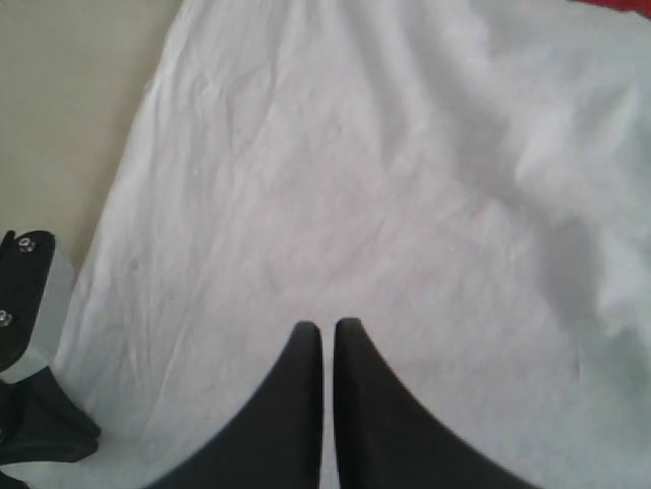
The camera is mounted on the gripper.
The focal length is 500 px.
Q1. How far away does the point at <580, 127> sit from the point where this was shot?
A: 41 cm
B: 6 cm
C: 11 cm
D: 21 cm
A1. D

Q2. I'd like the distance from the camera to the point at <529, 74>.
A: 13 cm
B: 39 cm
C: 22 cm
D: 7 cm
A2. C

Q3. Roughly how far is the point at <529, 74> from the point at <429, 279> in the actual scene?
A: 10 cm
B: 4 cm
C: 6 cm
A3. A

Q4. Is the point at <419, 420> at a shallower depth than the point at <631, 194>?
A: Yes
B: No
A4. A

